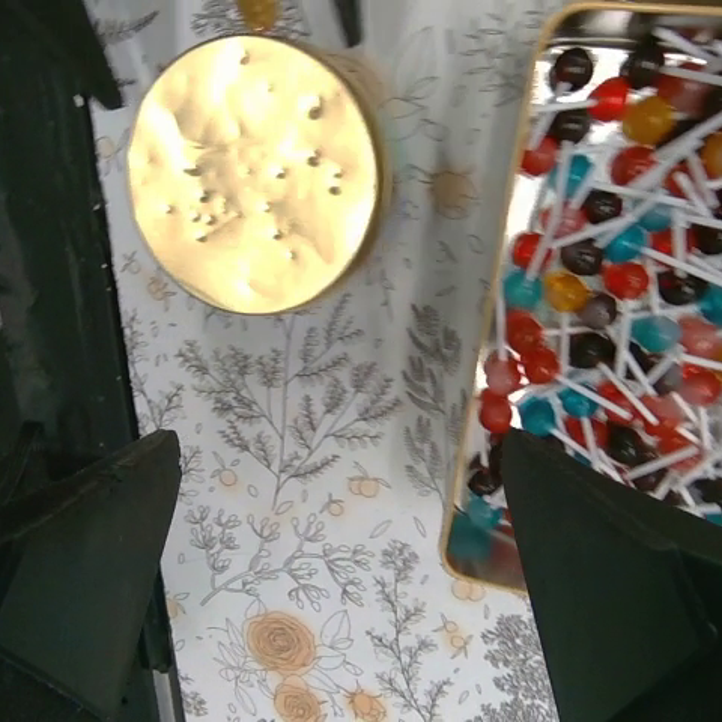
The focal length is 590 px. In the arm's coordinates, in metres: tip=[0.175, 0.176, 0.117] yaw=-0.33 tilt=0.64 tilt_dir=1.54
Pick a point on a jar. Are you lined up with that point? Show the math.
Jar: pixel (256, 173)
Where the gripper would land, going straight down: (399, 348)
Error right in the image ~ -0.035 m
Error up in the image ~ 0.067 m
Image right, in the arm's axes = (cos(yaw), sin(yaw)) = (cos(-0.33), sin(-0.33)) = (0.946, -0.324)
Image up, in the arm's axes = (-sin(yaw), cos(yaw)) = (0.324, 0.946)
Move = error right * image right + error up * image up = -0.035 * (0.946, -0.324) + 0.067 * (0.324, 0.946) = (-0.011, 0.075) m
New position = tip + move = (0.175, 0.176) + (-0.011, 0.075) = (0.164, 0.251) m
Distance to move = sqrt((-0.011)**2 + 0.075**2) = 0.076 m
Lined up (within 0.02 m)? 0.076 >= 0.02, so no
